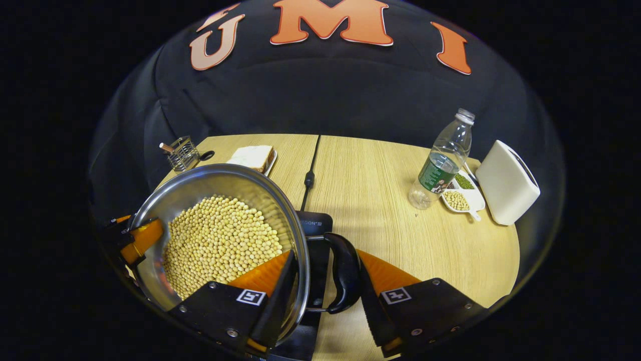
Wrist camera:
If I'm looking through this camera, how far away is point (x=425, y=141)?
19.2 inches

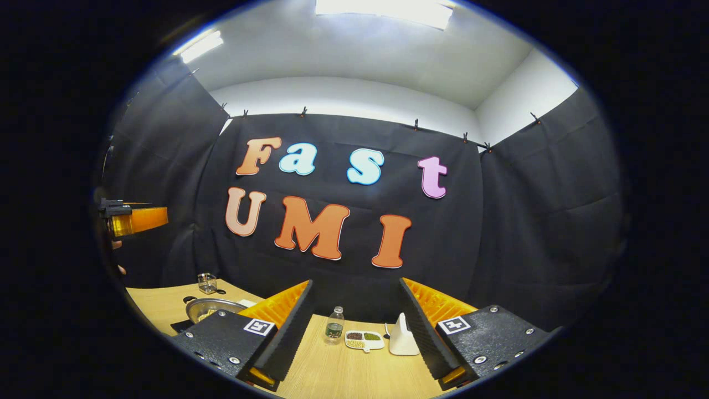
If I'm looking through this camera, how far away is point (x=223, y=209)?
34.7 inches

